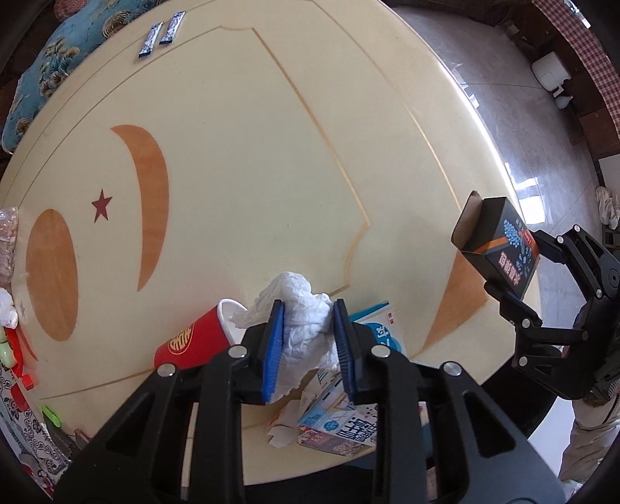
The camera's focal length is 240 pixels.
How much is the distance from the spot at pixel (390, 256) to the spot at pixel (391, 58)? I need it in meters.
0.196

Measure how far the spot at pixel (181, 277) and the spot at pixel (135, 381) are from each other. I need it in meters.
0.137

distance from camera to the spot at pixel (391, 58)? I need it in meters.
0.170

